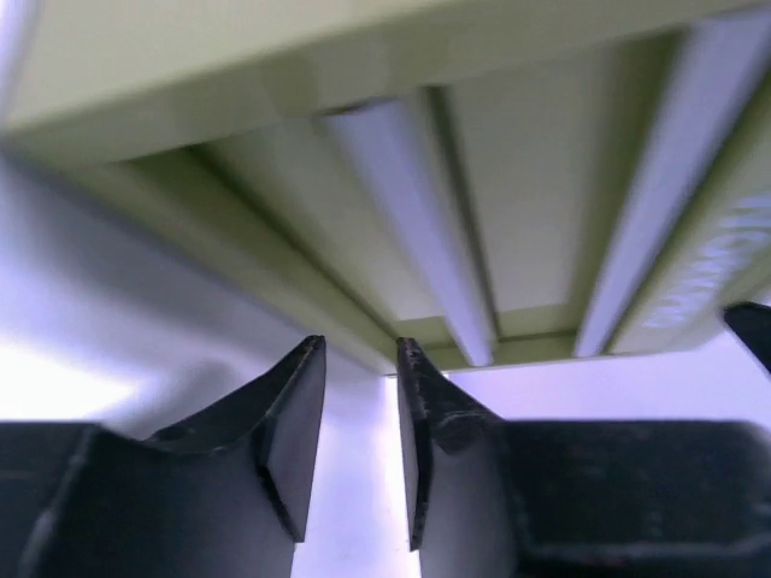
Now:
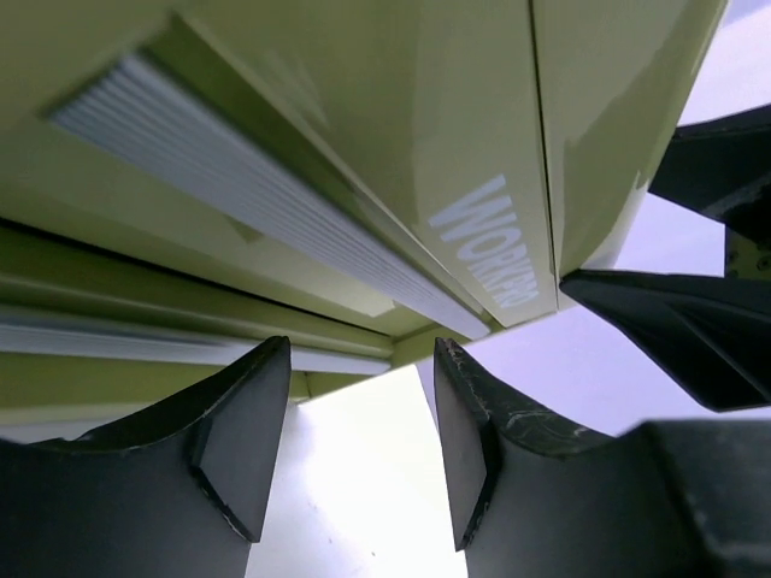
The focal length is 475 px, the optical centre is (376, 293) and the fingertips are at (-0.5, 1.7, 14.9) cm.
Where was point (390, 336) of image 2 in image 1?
[501, 334]
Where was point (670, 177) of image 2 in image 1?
out of view
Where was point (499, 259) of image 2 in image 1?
[717, 264]
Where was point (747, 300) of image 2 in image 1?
out of view
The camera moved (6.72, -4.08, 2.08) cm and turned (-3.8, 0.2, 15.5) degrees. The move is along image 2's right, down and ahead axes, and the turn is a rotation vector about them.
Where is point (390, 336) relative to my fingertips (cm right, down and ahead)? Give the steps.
Same point in image 1: (501, 334)
Lens distortion: small
With the camera's turn undone = (501, 334) rotated by (3.8, -0.2, -15.5) degrees = (501, 268)
Shift in x = 501 - 390 = 111 px
Pixels from centre = 501 - 376 = 125 px
Depth = (focal length * move right - pixels from centre * move ahead) / shift = (475 * 6.72 - 125 * 2.08) / 111 = (3192 - 260) / 111 = 2932 / 111 = 26.4 cm
Right of the camera = (x - centre x) * depth / focal length = (390 - 376) * 26.4 / 475 = 0.8 cm
Down from the camera = (y - centre y) * depth / focal length = (336 - 293) * 26.4 / 475 = 2.4 cm
From the fingertips = (right, down, depth) - fingertips = (0.8, 2.4, 26.4) - (-0.5, 1.7, 14.9) = (1.3, 0.7, 11.5) cm
Between the fingers? no
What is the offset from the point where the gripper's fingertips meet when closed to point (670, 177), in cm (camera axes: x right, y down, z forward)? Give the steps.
Same point in image 1: out of view, so can't triangulate
Depth by eye ~ 20.8 cm
Right of the camera ~ 13.1 cm
Down from the camera ~ -5.2 cm
From the fingertips = (right, down, depth) - fingertips = (13.1, -5.2, 20.8) - (-0.5, 1.7, 14.9) = (13.6, -6.9, 5.9) cm
Between the fingers? no
